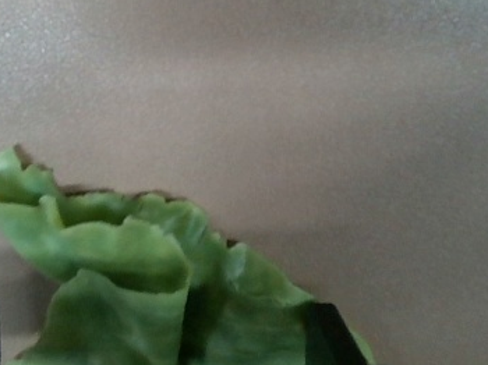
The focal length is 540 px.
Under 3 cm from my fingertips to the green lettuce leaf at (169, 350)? Yes.
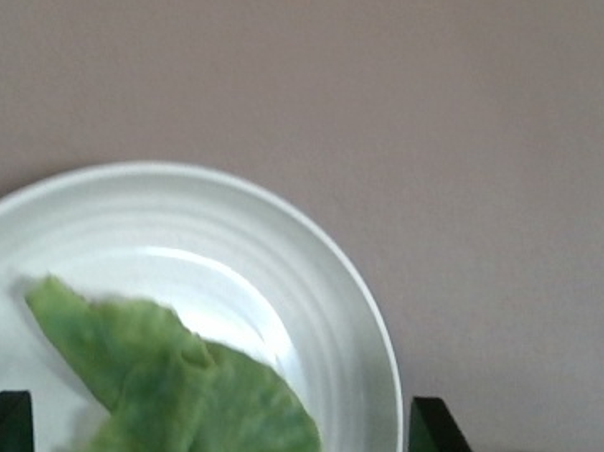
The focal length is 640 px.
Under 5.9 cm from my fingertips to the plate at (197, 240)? No.
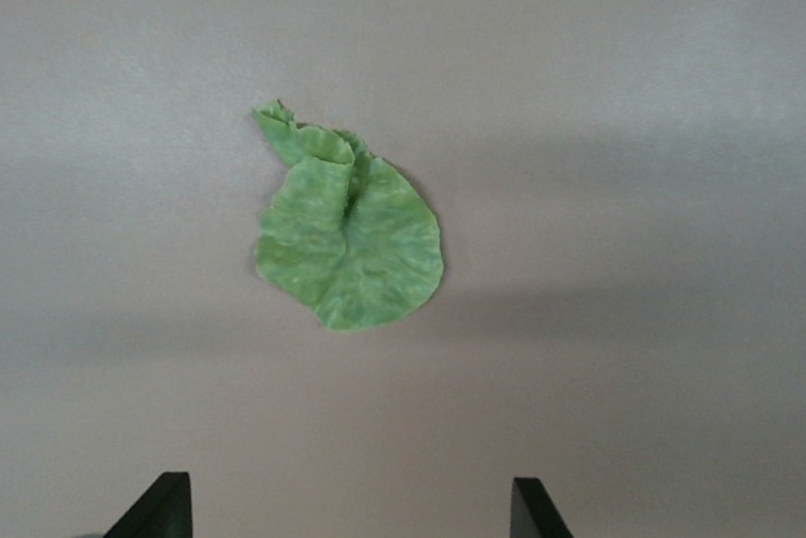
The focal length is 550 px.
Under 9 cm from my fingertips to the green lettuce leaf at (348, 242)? No.
